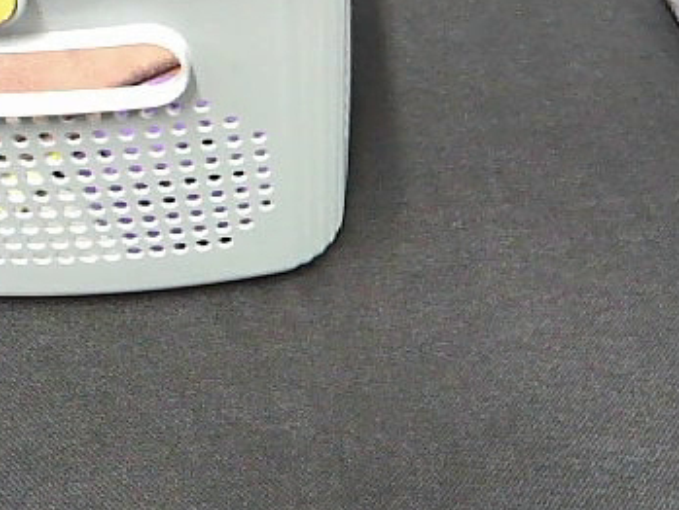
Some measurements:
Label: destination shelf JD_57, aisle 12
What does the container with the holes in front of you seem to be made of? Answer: Plastic, by the look of it.
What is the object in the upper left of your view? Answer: It's a light grey basket with a handle opening and rows of small holes.
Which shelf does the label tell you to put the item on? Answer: JD_57
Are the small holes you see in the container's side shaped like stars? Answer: No, they're rounded.
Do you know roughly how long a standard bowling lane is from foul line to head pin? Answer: About 18 metres (60 feet).
how far apart the basket at (113, 141) and the surface at (382, 72) Answer: 0.219 m
